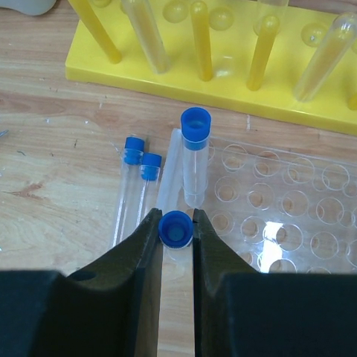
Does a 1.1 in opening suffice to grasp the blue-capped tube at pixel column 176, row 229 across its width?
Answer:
Yes
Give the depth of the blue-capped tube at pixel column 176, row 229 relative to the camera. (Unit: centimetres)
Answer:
12.2
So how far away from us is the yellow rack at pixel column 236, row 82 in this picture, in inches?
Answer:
8.2
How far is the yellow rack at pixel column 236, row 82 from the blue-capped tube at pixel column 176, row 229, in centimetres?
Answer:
12.5
